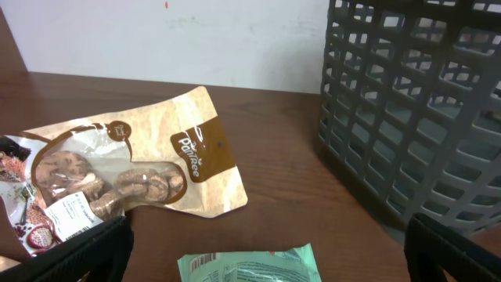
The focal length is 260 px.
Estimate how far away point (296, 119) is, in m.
0.492
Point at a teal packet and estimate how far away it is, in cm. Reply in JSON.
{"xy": [290, 265], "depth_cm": 20.3}
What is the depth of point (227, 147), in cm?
30.4
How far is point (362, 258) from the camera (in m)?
0.257
